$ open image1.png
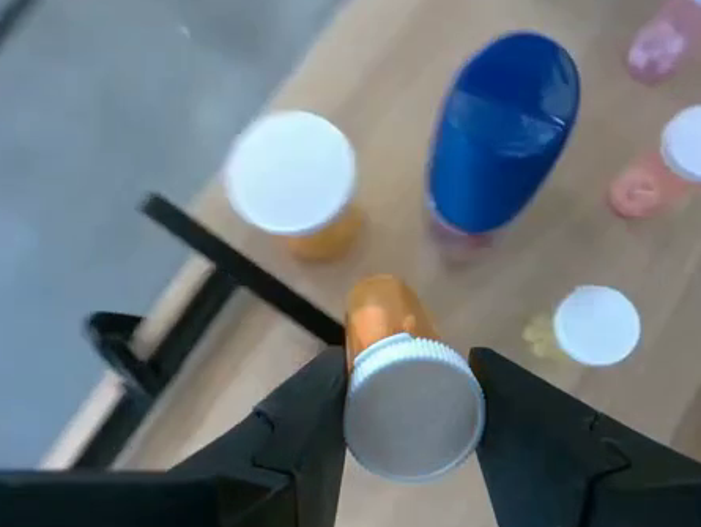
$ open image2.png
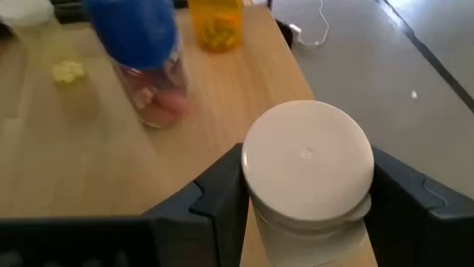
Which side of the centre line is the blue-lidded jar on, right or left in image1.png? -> Right
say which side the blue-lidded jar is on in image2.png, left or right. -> Left
